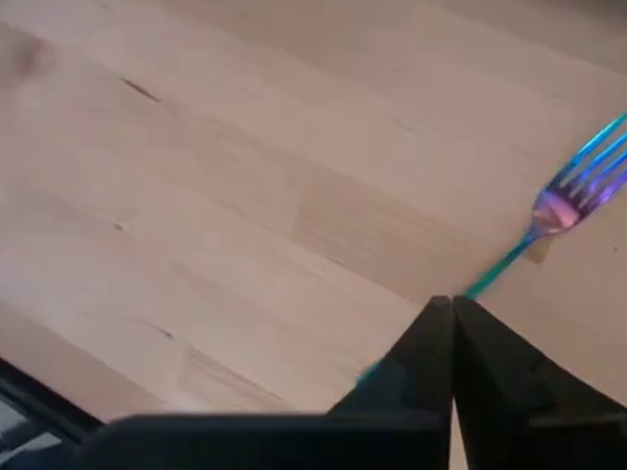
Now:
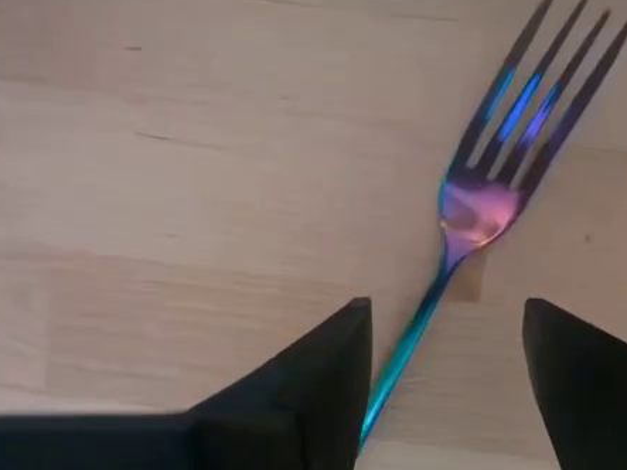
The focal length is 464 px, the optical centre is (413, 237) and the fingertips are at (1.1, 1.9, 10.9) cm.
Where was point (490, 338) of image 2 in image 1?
[540, 284]
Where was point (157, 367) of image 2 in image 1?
[348, 243]
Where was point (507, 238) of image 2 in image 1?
[568, 234]
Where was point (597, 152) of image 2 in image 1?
out of view
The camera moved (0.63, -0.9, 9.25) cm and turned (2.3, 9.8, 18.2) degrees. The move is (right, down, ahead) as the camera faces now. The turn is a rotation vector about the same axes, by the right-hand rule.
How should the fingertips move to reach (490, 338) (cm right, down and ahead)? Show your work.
Same point in image 1: (540, 284)
Lens distortion: small
With the camera's turn undone = (540, 284) rotated by (-2.3, -9.8, -18.2) degrees = (470, 272)
Disparity in y = 272 − 338 = -66 px
Pixels from centre = 272 − 237 = 35 px
Depth = (focal length × move down − pixels from centre × move ahead) ÷ disparity = (464 × (-0.9) − 35 × 9.25) ÷ (-66) = (-417.6 − 323.75) ÷ (-66) = -741.35 ÷ (-66) = 11.2 cm
Right of the camera = (x − centre x) × depth ÷ focal length = (490 − 413) × 11.2 ÷ 464 = 1.9 cm
Down from the camera = (y − centre y) × depth ÷ focal length = (338 − 237) × 11.2 ÷ 464 = 2.4 cm
From the fingertips = (right, down, depth) − fingertips = (1.9, 2.4, 11.2) − (1.1, 1.9, 10.9) = (0.8, 0.5, 0.3) cm
Is that point where the fingertips would close? yes
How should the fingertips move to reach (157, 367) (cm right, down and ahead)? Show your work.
Same point in image 1: (348, 243)
Lens distortion: small
With the camera's turn undone = (348, 243) rotated by (-2.3, -9.8, -18.2) degrees = (274, 296)
Disparity in x = 274 − 157 = 117 px
Pixels from centre = 274 − 413 = -139 px
Depth = (focal length × move right − pixels from centre × move ahead) ÷ disparity = (464 × 0.63 − (-139) × 9.25) ÷ 117 = (292.32 − (-1285.75)) ÷ 117 = 1578.07 ÷ 117 = 13.5 cm
Right of the camera = (x − centre x) × depth ÷ focal length = (157 − 413) × 13.5 ÷ 464 = -7.4 cm
Down from the camera = (y − centre y) × depth ÷ focal length = (367 − 237) × 13.5 ÷ 464 = 3.8 cm
From the fingertips = (right, down, depth) − fingertips = (-7.4, 3.8, 13.5) − (1.1, 1.9, 10.9) = (-8.5, 1.9, 2.6) cm
Is that point where the fingertips would close? no
